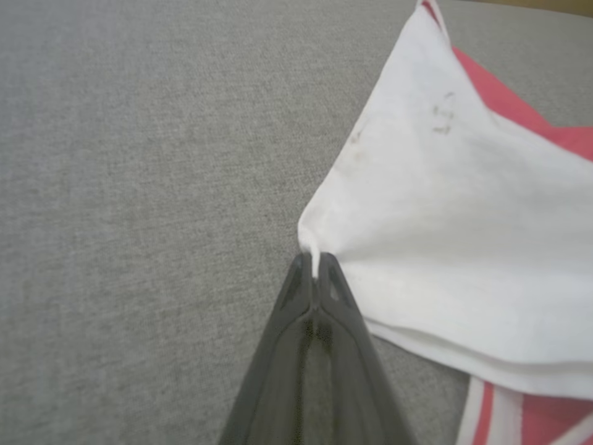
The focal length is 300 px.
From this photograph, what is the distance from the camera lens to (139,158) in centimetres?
11.2

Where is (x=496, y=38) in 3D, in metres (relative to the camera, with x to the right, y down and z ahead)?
(0.139, -0.128, 0.202)

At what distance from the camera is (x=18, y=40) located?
142mm

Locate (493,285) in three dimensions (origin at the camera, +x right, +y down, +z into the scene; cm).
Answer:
(6.9, 2.2, 9.9)

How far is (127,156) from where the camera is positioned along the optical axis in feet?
0.367

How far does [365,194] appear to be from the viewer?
11.0cm

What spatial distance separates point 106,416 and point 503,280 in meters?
0.126

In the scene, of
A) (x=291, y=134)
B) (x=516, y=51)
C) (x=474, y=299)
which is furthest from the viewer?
(x=516, y=51)

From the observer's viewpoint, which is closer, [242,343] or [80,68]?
[242,343]

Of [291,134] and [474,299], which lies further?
[291,134]

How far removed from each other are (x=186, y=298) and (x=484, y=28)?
0.261 metres

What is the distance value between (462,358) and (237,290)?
73 mm

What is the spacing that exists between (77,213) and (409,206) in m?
0.110

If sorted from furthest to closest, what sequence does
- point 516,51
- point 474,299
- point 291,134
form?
point 516,51
point 291,134
point 474,299

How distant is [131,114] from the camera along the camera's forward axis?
0.402 ft

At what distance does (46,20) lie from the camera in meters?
0.153

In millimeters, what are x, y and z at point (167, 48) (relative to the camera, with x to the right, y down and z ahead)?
(-61, -83, 148)

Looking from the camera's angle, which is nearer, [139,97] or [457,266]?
[457,266]

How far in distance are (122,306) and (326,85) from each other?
125 millimetres

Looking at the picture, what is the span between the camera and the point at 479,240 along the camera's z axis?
10.2cm

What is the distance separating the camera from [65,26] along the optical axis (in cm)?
15.1

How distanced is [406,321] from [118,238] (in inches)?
3.70

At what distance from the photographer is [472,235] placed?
10.2 cm
